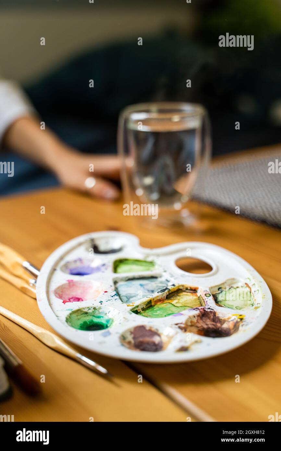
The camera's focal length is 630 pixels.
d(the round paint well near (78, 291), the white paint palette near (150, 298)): 6 cm.
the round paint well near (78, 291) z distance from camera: 54 cm.
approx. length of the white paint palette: 19 cm.
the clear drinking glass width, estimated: 10 cm.
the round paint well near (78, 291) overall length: 4 cm.
